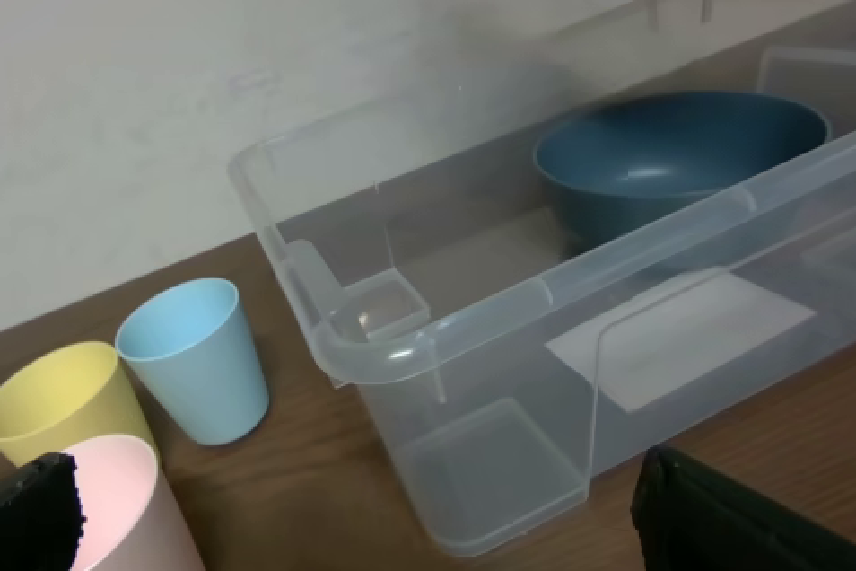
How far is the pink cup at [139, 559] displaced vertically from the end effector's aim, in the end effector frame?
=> About 12.0 cm down.
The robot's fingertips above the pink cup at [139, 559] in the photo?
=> Yes.
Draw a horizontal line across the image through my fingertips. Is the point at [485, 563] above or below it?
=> In the image, the point at [485, 563] is below the fingertips.
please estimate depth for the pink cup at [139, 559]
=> 21.8 cm, roughly.
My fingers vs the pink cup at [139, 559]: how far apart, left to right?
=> Just about 7.7 cm left.
